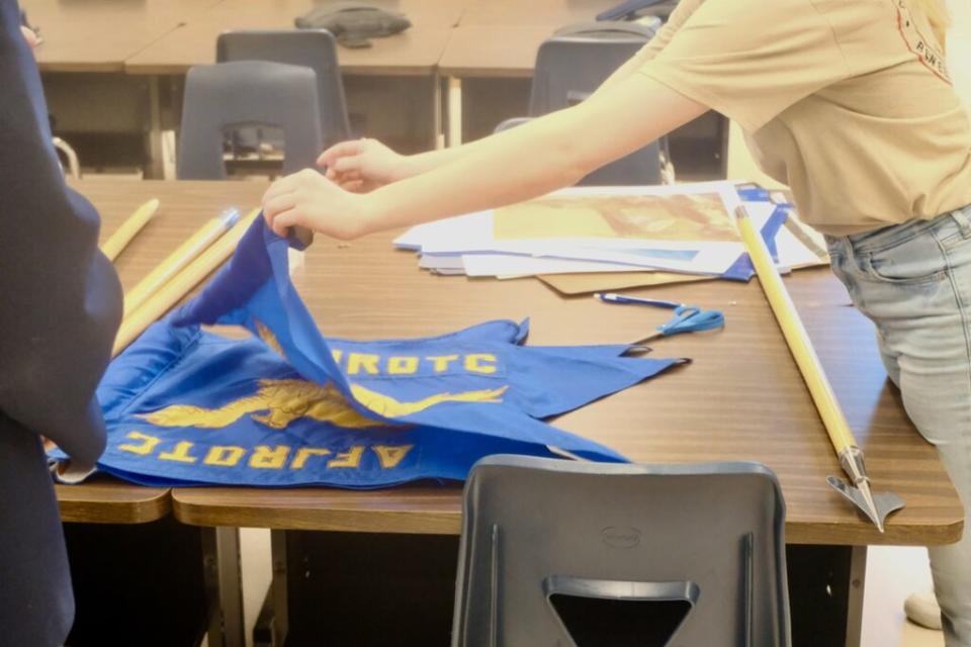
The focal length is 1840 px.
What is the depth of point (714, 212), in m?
2.82
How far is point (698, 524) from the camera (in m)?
1.88
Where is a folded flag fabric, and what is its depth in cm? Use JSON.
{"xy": [337, 392], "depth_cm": 213.5}
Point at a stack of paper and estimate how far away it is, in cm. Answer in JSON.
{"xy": [616, 234], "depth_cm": 272.1}
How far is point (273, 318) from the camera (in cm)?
212.9
